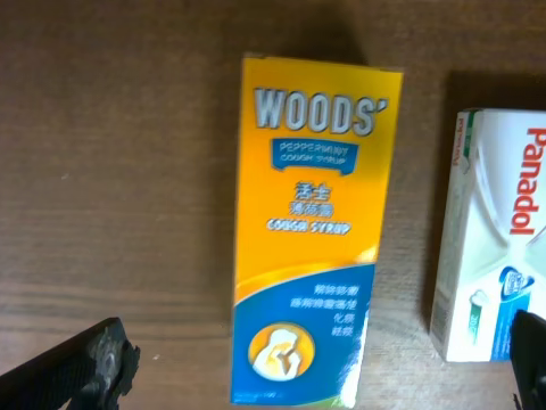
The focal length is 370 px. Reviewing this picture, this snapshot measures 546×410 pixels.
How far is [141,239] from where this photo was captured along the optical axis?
18.9 centimetres

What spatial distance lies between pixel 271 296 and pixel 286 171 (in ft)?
0.17

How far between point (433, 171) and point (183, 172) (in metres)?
0.12

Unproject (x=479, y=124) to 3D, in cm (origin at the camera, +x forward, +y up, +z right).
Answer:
(15.0, 3.4, 8.8)

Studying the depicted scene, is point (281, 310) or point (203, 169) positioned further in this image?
point (203, 169)

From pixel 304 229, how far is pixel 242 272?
0.03m

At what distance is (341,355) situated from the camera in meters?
0.15

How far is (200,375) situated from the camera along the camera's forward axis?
20.5 cm

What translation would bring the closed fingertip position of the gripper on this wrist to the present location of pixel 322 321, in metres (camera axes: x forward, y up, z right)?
(0.055, -0.013, 0.013)

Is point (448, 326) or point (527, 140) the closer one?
point (527, 140)

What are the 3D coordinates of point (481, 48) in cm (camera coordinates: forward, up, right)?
(16.2, 7.2, 9.7)

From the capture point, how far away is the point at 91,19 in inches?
6.57

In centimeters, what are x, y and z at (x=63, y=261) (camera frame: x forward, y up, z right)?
(19.3, -2.8, -10.4)

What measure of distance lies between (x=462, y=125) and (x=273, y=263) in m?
0.11

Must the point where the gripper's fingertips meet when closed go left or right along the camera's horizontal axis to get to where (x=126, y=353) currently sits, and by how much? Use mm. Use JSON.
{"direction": "left", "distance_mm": 43}

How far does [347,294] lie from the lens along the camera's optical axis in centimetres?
14.7

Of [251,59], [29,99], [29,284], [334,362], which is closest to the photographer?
[251,59]

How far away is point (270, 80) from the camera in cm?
13.0

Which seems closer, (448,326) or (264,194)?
(264,194)

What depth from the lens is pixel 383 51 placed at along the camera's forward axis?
164 mm

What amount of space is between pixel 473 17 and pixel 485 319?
0.14m

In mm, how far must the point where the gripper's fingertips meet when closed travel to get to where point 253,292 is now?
55

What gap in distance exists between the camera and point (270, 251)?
0.14m

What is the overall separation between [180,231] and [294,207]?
0.07 m

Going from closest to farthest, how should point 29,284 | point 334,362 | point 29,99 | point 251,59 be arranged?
point 251,59 < point 334,362 < point 29,99 < point 29,284

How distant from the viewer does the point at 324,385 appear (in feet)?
0.51

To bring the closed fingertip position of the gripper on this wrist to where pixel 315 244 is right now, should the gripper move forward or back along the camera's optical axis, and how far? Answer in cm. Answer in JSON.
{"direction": "forward", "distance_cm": 4.8}
